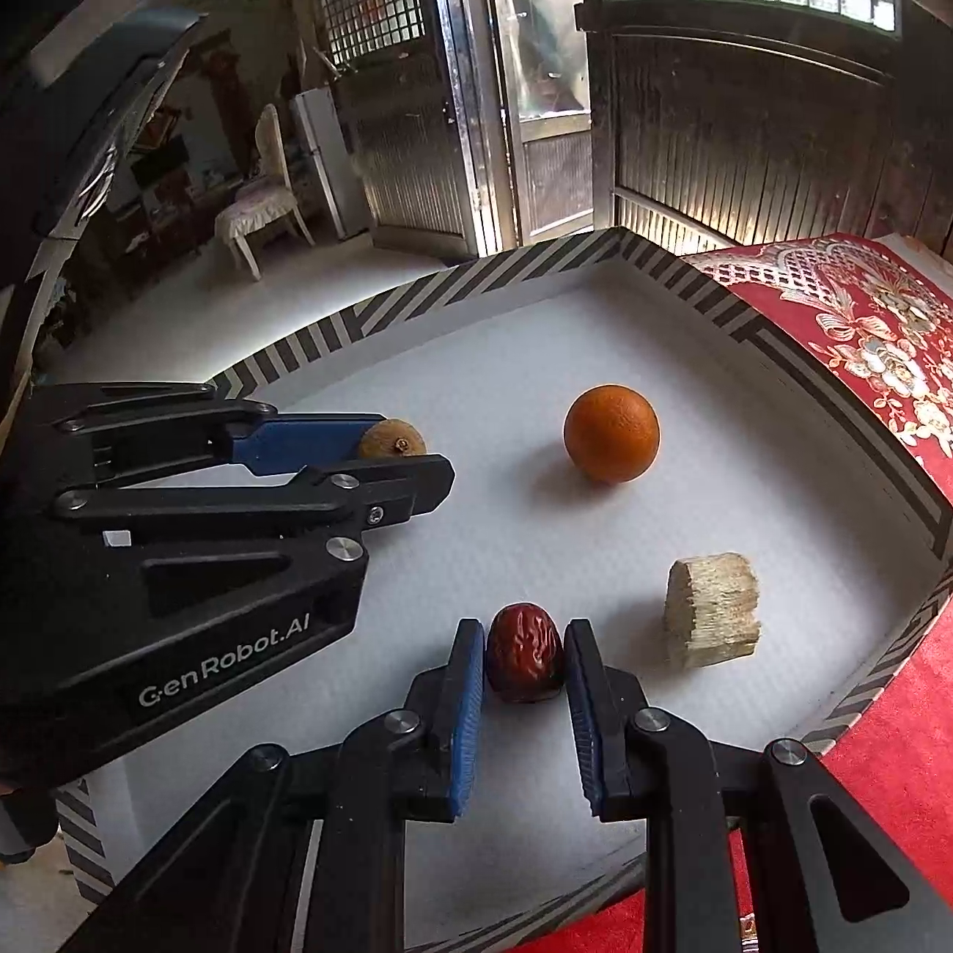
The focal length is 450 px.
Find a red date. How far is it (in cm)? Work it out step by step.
Position in the image: (523, 651)
Edges: (524, 602), (524, 703)
Size in pixels = 703 - 602 = 101 px
True size ≈ 2.7 cm
Distance from the camera = focal length · true size / size in pixels = 450 · 2.7 / 101 = 12.0 cm
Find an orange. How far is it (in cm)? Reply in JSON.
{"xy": [611, 433], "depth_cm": 13.7}
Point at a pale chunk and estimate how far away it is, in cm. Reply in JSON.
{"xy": [712, 611], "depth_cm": 10.2}
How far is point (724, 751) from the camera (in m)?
0.07
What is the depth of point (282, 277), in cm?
195.9
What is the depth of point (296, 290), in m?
1.84
